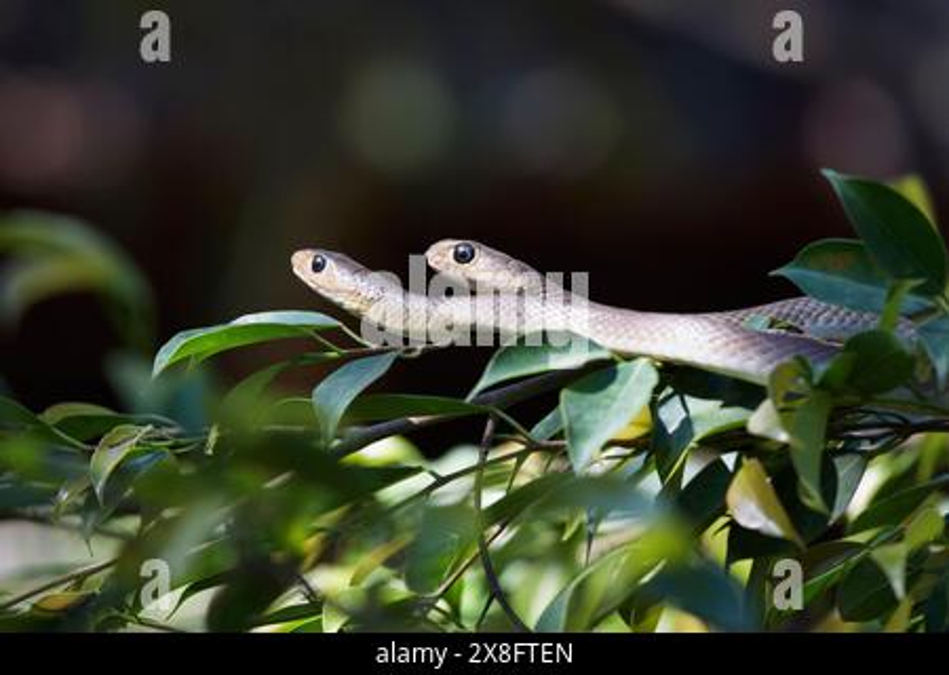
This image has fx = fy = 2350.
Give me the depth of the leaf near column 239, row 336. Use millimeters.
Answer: approximately 747 mm
